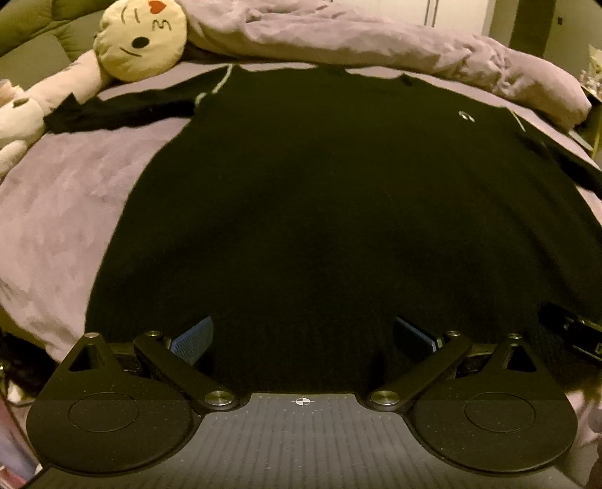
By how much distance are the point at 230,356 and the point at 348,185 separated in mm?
182

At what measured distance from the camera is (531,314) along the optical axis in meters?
0.183

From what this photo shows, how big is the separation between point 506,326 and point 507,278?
0.156 ft

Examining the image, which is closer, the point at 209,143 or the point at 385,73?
the point at 209,143

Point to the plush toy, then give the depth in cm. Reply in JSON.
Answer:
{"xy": [141, 38], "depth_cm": 48.7}

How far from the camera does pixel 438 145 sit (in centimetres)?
32.5

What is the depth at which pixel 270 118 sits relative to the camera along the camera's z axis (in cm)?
33.9

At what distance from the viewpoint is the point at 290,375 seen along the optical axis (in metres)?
0.159

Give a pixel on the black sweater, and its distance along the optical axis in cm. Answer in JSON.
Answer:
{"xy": [339, 226], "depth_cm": 22.9}

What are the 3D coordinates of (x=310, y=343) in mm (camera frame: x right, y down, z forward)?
(6, 59, 172)

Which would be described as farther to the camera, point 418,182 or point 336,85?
point 336,85

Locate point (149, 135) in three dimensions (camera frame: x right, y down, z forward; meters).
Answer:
(-0.216, -0.163, 0.337)

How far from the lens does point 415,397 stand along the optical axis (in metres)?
0.064

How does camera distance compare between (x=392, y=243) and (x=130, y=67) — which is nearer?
(x=392, y=243)

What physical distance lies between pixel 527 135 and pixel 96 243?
670mm

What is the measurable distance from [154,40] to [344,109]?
582mm

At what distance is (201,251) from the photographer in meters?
0.207

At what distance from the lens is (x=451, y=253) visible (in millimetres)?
217

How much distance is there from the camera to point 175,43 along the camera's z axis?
1.845ft
